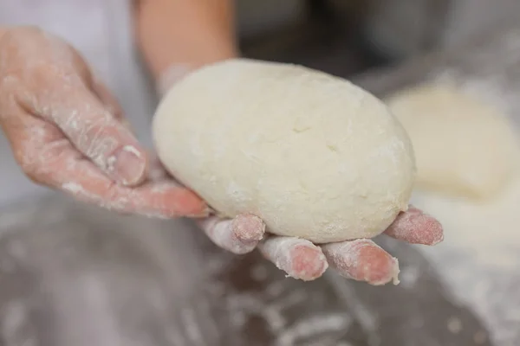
Prompt: Give the depth of the white dough located at <286, 150> relative to the camera.
A: 103 cm
B: 51 cm
Response: B

Prompt: How much is the width of the white dough located at <286, 150>?
A: 10 cm
B: 5 cm
Response: A

Prompt: What's the span of the white dough located at <286, 150> along its longest direction?
A: 9 cm
B: 6 cm
C: 16 cm
Response: C

